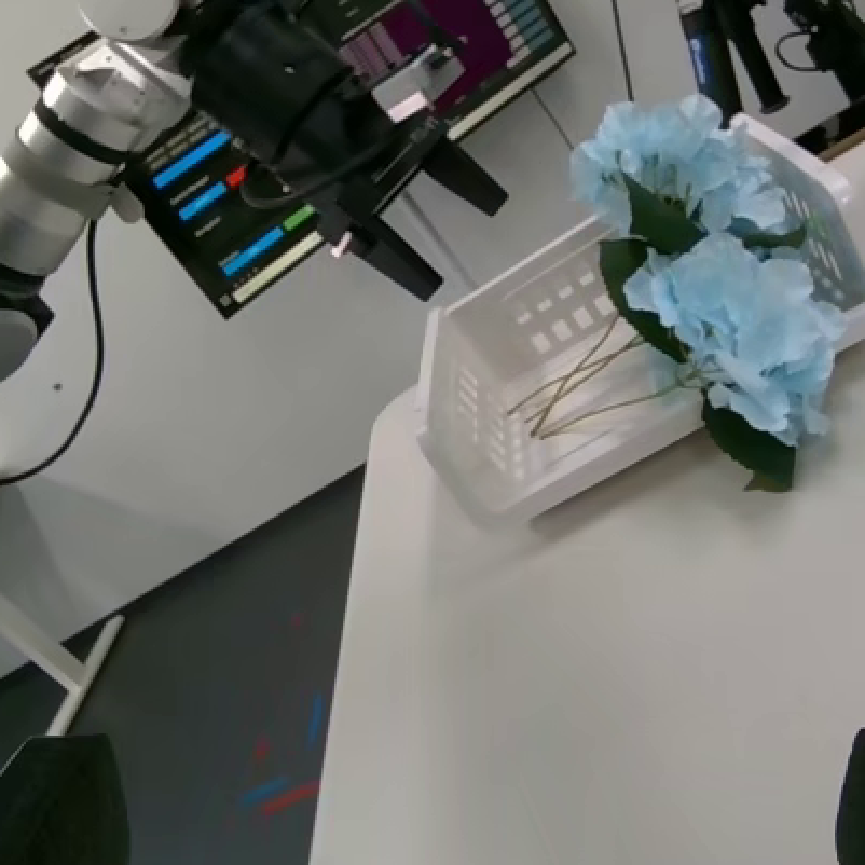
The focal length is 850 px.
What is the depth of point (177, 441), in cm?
269.1
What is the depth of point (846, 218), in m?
0.574
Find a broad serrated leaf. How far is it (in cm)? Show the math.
Pixel: (769, 462)
Endpoints: (706, 428), (792, 481)
Apparent size = sqrt((792 - 706)^2 + (481 - 428)^2) = 101 px
True size: about 6.4 cm
Distance from the camera = focal length * true size / apparent size = 850 * 6.4 / 101 = 53.9 cm
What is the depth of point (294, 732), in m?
1.939
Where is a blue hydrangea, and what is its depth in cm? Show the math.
Pixel: (764, 344)
Endpoints: (690, 250), (825, 421)
Apparent size = sqrt((825 - 690)^2 + (421 - 250)^2) = 218 px
True size: about 14.1 cm
Distance from the camera = focal length * true size / apparent size = 850 * 14.1 / 218 = 55.0 cm
